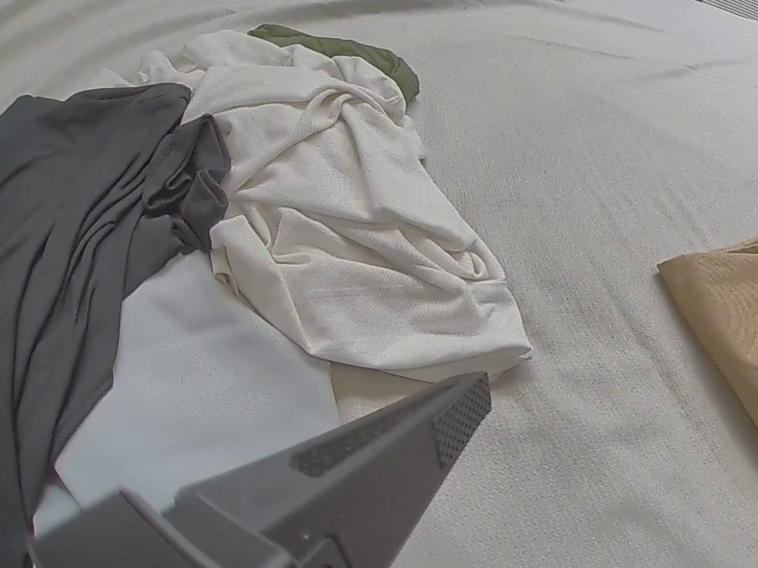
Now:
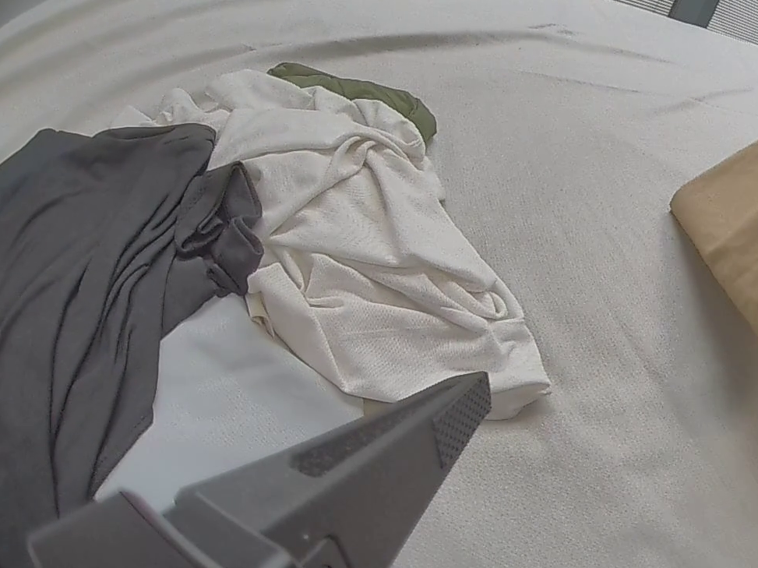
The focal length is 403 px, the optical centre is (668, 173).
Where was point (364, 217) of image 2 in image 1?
[336, 171]
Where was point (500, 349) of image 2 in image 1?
[478, 311]
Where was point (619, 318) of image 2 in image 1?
[607, 282]
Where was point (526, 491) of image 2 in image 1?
[504, 463]
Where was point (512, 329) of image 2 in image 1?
[491, 291]
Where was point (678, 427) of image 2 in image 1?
[669, 396]
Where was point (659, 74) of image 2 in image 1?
[652, 42]
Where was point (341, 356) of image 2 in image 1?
[307, 315]
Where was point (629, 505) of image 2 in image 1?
[615, 479]
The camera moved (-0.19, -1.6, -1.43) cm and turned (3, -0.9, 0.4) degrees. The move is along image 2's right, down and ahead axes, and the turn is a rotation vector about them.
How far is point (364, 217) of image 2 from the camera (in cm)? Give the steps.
Match in image 1: (336, 171)
Lens distortion: too large to triangulate
Depth: about 19.6 cm
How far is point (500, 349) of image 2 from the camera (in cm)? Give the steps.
Match in image 1: (478, 311)
Lens distortion: too large to triangulate
Depth: about 21.1 cm
